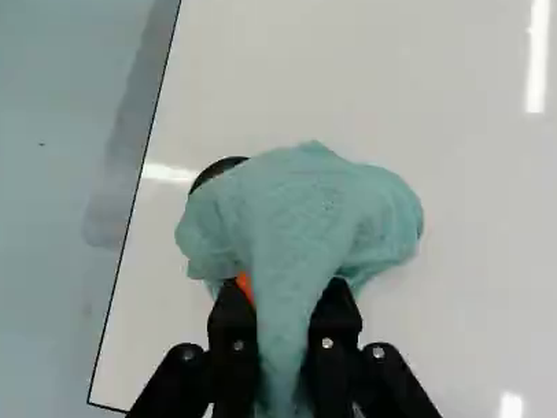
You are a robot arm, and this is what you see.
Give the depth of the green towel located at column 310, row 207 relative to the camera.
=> 5.8 in, roughly.
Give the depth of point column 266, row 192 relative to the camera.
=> 5.9 in, roughly.
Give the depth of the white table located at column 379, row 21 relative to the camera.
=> 12.2 in, roughly.
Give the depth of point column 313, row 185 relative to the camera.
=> 6.0 in, roughly.
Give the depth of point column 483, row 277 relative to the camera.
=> 10.3 in, roughly.
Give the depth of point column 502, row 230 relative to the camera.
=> 10.5 in, roughly.
